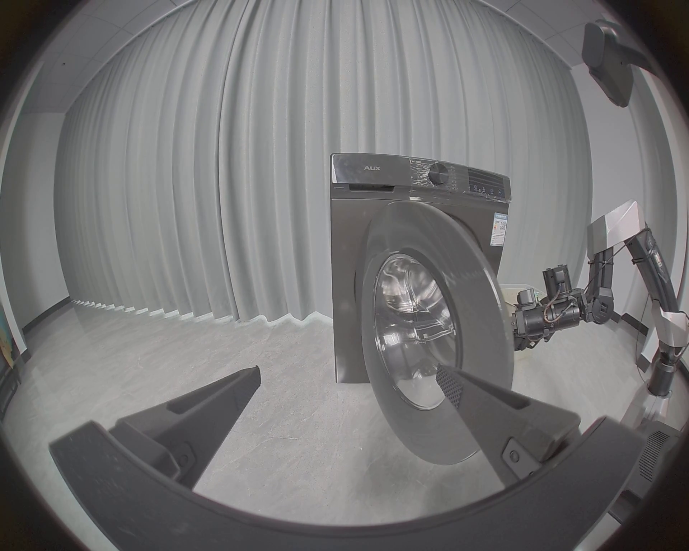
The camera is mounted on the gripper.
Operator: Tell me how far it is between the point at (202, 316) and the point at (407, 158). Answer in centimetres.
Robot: 153.2 centimetres.
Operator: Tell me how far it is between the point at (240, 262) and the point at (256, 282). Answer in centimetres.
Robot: 15.7 centimetres.
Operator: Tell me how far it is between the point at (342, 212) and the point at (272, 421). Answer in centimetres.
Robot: 75.3 centimetres.
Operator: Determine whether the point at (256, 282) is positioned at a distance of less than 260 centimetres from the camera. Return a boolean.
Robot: True
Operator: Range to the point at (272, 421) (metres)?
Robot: 0.548 metres.
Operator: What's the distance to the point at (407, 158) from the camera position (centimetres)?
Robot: 44.3 centimetres.
